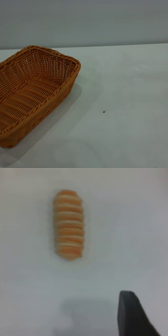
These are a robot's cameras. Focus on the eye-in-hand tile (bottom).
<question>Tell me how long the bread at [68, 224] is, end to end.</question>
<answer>About 0.149 metres</answer>
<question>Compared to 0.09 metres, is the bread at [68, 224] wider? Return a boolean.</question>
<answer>False</answer>
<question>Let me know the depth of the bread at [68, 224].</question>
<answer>About 0.419 metres</answer>
